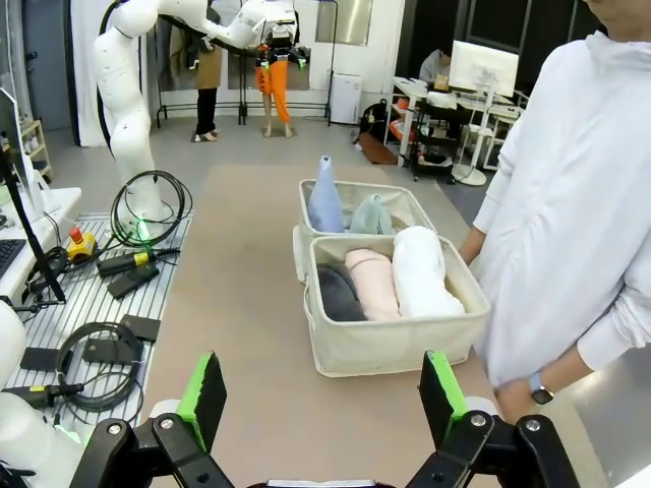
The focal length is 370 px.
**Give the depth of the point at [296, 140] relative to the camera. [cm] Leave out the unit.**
384.4

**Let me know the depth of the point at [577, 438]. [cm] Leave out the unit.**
133.7

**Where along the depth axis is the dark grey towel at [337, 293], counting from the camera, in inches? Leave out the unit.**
25.0

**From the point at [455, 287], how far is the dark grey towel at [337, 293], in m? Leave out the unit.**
0.224

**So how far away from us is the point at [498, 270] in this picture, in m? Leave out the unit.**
0.660

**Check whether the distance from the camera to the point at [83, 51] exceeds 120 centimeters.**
Yes.

